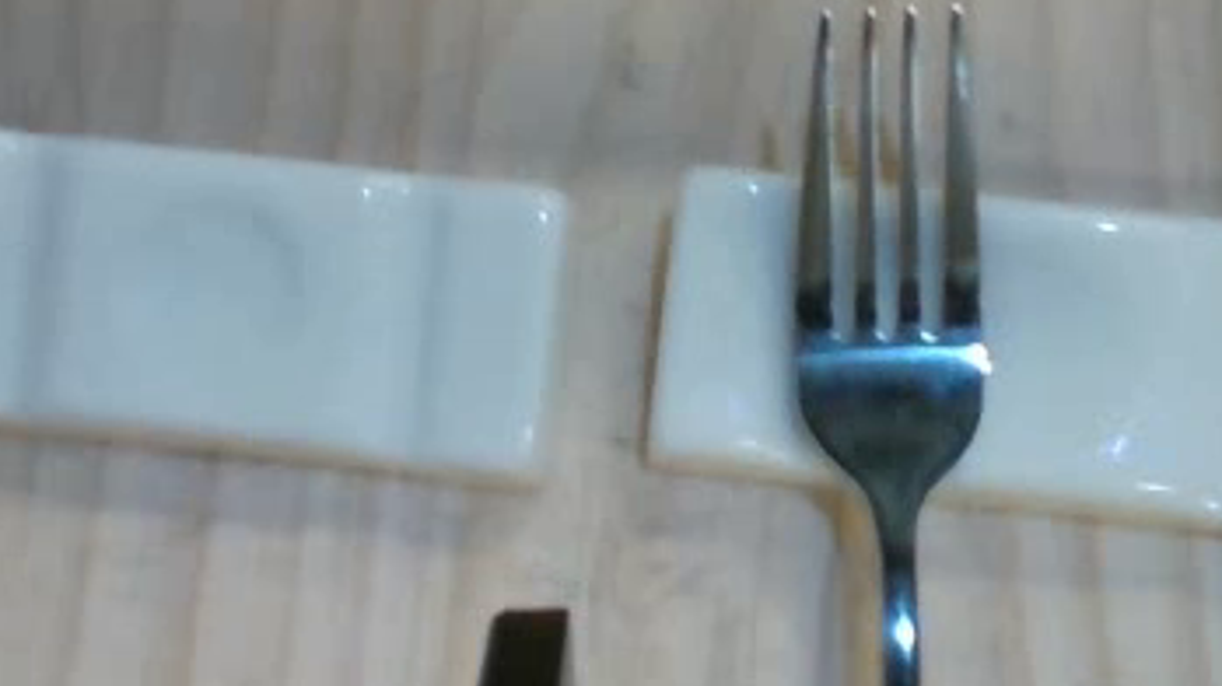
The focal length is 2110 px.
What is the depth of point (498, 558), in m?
0.319
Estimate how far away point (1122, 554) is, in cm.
31.2
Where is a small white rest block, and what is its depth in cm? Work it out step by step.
Location: (71, 285)
Opposite edges: (197, 445), (229, 156)
Size in pixels = √((229 − 197)² + (445 − 156)²) = 291 px
Real size ≈ 4.3 cm
Distance = focal length × real size ÷ size in pixels = 2110 × 4.3 ÷ 291 = 31.2 cm
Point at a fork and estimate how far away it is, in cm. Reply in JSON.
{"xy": [891, 386], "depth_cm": 29.6}
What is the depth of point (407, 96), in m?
0.336
